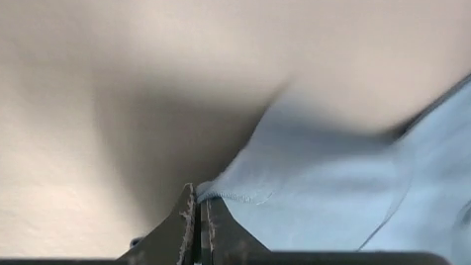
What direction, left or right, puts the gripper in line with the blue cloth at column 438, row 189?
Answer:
right
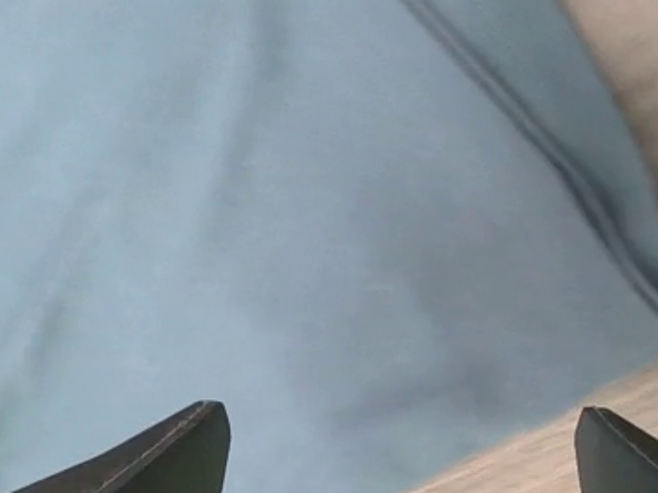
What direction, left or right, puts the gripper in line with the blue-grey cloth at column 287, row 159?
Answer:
left
